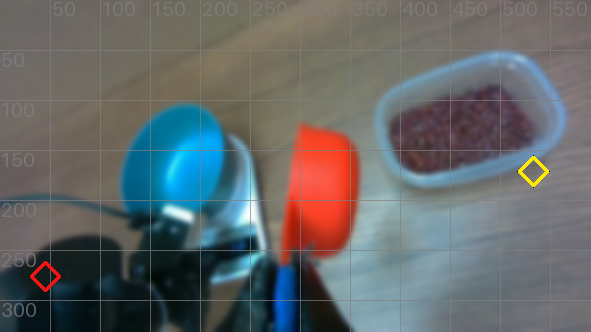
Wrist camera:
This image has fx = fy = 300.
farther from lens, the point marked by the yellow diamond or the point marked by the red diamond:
The point marked by the yellow diamond.
